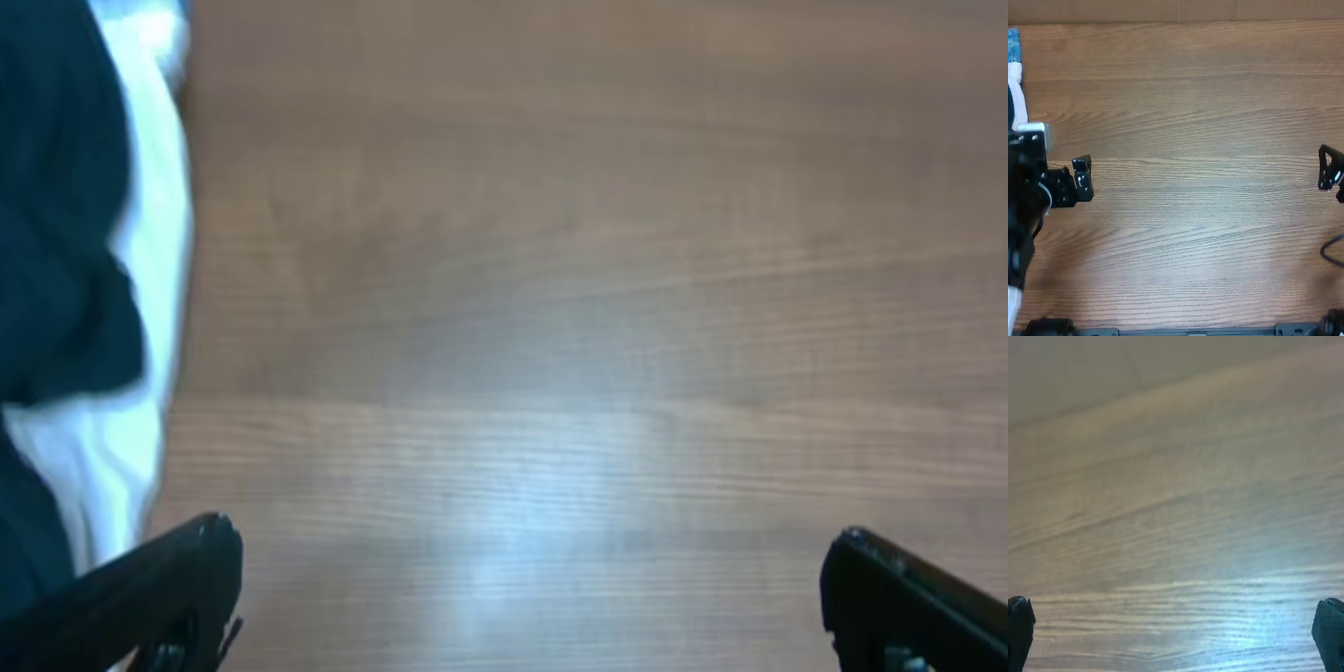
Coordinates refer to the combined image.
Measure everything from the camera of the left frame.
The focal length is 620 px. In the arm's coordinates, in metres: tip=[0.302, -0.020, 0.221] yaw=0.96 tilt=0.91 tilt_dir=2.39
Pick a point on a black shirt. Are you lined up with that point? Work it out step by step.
Black shirt: pixel (14, 235)
Where the gripper would land if lowered vertically: (451, 600)
Offset right in the picture ≈ -0.222 m
Offset up in the picture ≈ 0.156 m
Picture right, in the arm's axes = (cos(yaw), sin(yaw)) = (cos(0.96), sin(0.96)) = (0.574, 0.819)
Picture up, in the arm's axes = (-sin(yaw), cos(yaw)) = (-0.819, 0.574)
Move = offset right × picture right + offset up × picture up = -0.222 × (0.574, 0.819) + 0.156 × (-0.819, 0.574) = (-0.255, -0.092) m
Goal = tip + move = (0.302, -0.020) + (-0.255, -0.092) = (0.047, -0.112) m
Length of the move = √((-0.255)² + (-0.092)²) = 0.271 m
Lined up (within 0.02 m)? 0.271 ≥ 0.02, so no
